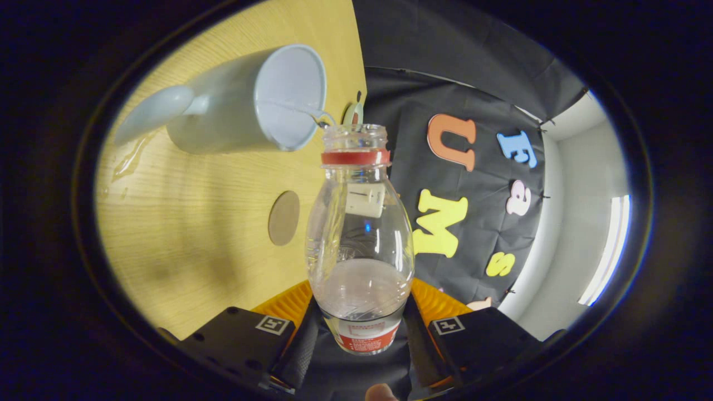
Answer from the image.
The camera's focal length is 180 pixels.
Along the camera's viewing axis, the round brown coaster at (284, 218) is 12 inches out.
The photo places the point at (464, 240) at a depth of 35 inches.
By my estimate, the point at (347, 301) is 3 inches from the camera.
The point at (399, 125) has a depth from the camera of 32 inches.
Comparing how far the point at (340, 297) and the point at (273, 200) are from the camera, the farther is the point at (273, 200).
Looking at the point at (366, 264) and the point at (449, 231), what sits nearer the lens is the point at (366, 264).
